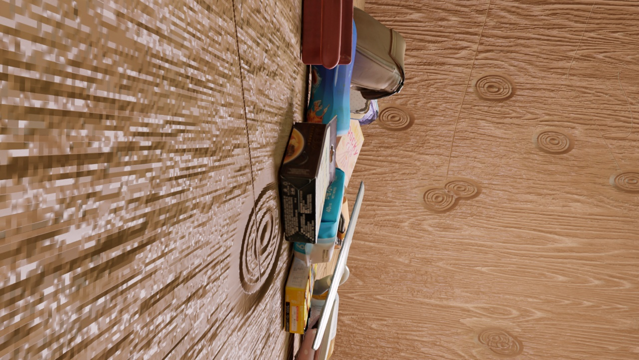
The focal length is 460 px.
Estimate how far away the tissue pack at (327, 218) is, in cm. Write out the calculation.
Opposite edges: (344, 172), (296, 257)
Actual size ≈ 14.4 cm
Size in pixels = √((344 − 296)² + (257 − 172)²) = 98 px
Distance = focal length × actual size / size in pixels = 460 × 14.4 / 98 = 67.6 cm
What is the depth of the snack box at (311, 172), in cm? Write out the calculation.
Opposite edges: (308, 122), (304, 243)
Actual size ≈ 15.2 cm
Size in pixels = √((308 − 304)² + (243 − 122)²) = 121 px
Distance = focal length × actual size / size in pixels = 460 × 15.2 / 121 = 57.8 cm
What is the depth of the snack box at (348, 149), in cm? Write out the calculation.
Opposite edges: (351, 119), (345, 187)
Actual size ≈ 13.5 cm
Size in pixels = √((351 − 345)² + (187 − 119)²) = 68 px
Distance = focal length × actual size / size in pixels = 460 × 13.5 / 68 = 91.3 cm
